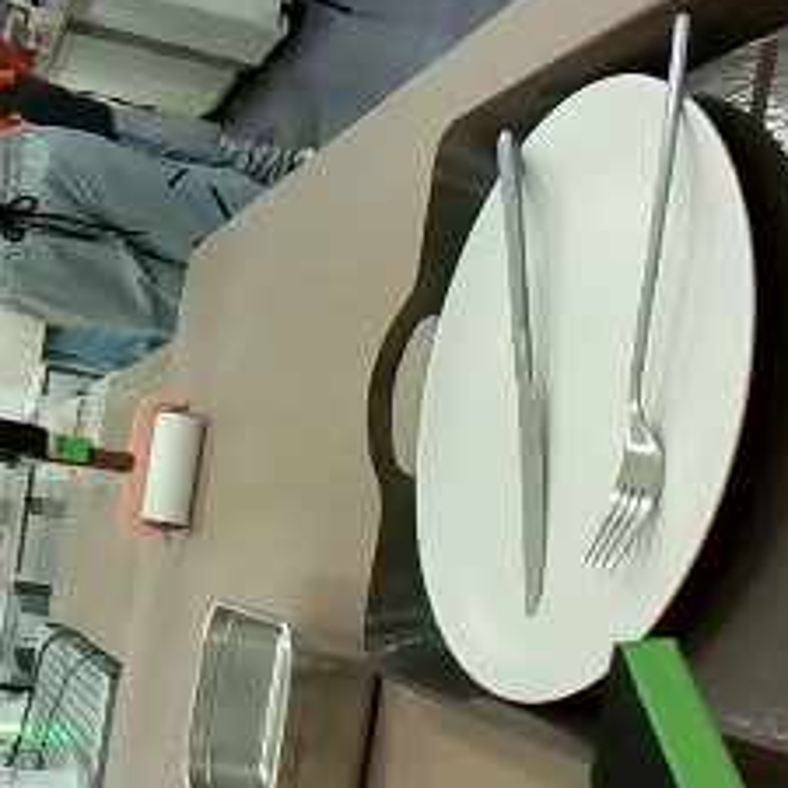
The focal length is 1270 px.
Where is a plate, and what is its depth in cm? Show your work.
Location: (590, 159)
Edges: (524, 702), (649, 77)
Apparent span = sqrt((649 - 524)**2 + (702 - 77)**2) = 637 px
True span ~ 25.4 cm
Depth = focal length * true span / apparent span = 1270 * 25.4 / 637 = 50.6 cm
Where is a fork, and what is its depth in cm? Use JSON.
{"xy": [635, 499], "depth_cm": 45.3}
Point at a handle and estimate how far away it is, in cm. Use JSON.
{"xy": [681, 33], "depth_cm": 44.5}
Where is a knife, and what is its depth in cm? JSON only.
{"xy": [509, 166], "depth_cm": 57.8}
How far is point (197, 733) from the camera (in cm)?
80.3
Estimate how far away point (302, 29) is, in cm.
405.0
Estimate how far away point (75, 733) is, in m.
2.368
